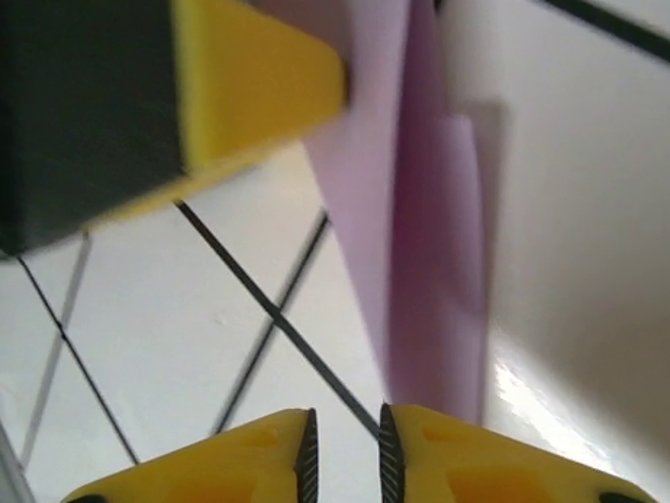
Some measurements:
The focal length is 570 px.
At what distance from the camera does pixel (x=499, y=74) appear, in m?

Around 0.110 m.

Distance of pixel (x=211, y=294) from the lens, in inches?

About 7.0 in from the camera.

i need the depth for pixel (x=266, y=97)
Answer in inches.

Roughly 4.3 in from the viewpoint.

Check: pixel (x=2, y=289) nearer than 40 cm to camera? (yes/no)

Yes.

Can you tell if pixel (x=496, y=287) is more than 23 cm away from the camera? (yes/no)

No.

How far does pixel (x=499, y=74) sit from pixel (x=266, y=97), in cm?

That's roughly 4.6 cm.

